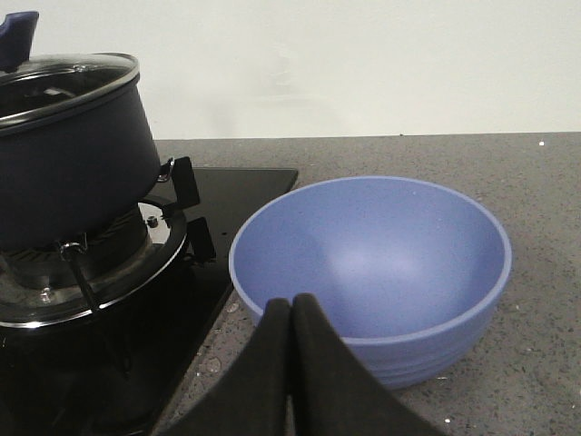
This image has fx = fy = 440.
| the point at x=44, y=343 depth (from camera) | 30.2cm |
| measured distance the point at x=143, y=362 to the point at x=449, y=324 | 19.1cm |
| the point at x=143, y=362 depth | 27.8cm |
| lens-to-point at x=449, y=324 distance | 18.1cm |
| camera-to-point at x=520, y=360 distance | 25.0cm |
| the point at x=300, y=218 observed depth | 29.7cm |
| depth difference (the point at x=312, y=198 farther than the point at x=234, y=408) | 23.4cm |
